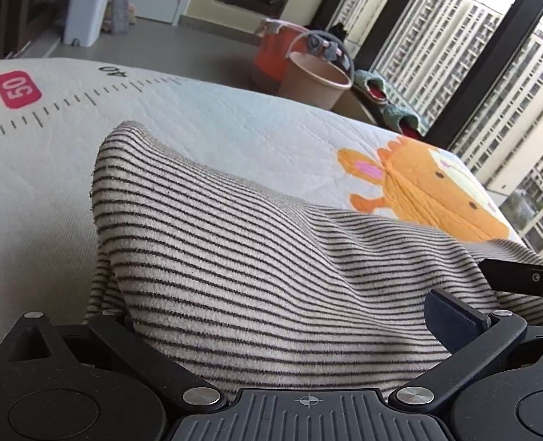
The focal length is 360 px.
1. How far back from pixel (475, 396) is pixel (111, 56) along the optical axis?
1336 millimetres
2. How far back from pixel (62, 287) is pixel (319, 1) along the optical axis?
1816 millimetres
3. How far back from pixel (87, 300) is pixel (22, 176) along the optical axis?
28 millimetres
4. distance from camera to pixel (542, 47)?
803 millimetres
5. What's the length of the vector from pixel (111, 56) to pixel (542, 47)?
1685 millimetres
6. Calculate the distance from pixel (87, 300) to pixel (475, 396).
160 millimetres
